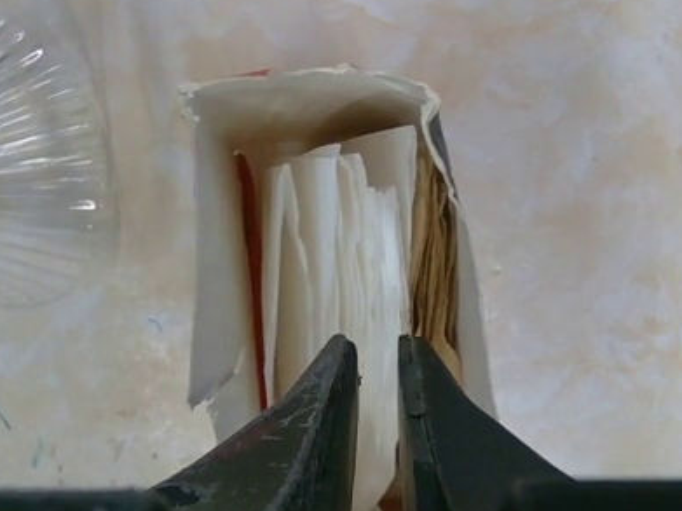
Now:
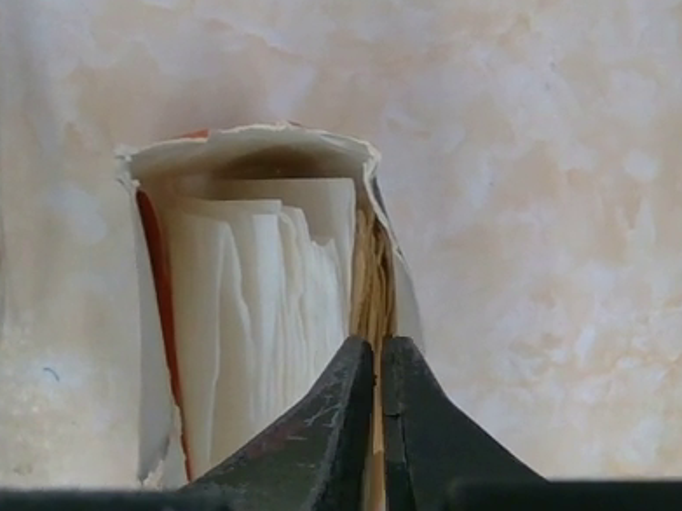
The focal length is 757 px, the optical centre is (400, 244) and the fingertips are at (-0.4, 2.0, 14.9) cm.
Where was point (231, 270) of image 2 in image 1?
[289, 210]
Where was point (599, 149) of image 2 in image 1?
out of view
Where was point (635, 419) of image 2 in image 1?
out of view
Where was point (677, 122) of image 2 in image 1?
out of view
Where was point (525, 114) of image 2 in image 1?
[634, 87]
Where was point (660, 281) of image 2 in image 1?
out of view
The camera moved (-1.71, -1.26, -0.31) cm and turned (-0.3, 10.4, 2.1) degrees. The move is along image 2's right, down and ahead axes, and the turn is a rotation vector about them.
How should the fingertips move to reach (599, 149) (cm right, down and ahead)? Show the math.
Same point in image 1: out of view, so can't triangulate
Depth by eye ≈ 32.3 cm
Right of the camera = (x - centre x) · depth / focal length = (599 - 400) · 32.3 / 757 = 8.5 cm
Down from the camera = (y - centre y) · depth / focal length = (149 - 244) · 32.3 / 757 = -4.1 cm
From the fingertips = (right, down, depth) - fingertips = (8.5, -4.1, 32.3) - (-0.4, 2.0, 14.9) = (8.9, -6.1, 17.4) cm
Would closing now pinch that exact spot? no
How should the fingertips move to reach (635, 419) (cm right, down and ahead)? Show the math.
Same point in image 1: out of view, so can't triangulate
Depth by eye ≈ 33.6 cm
Right of the camera = (x - centre x) · depth / focal length = (635 - 400) · 33.6 / 757 = 10.4 cm
Down from the camera = (y - centre y) · depth / focal length = (419 - 244) · 33.6 / 757 = 7.8 cm
From the fingertips = (right, down, depth) - fingertips = (10.4, 7.8, 33.6) - (-0.4, 2.0, 14.9) = (10.8, 5.8, 18.7) cm
Would closing now pinch that exact spot? no
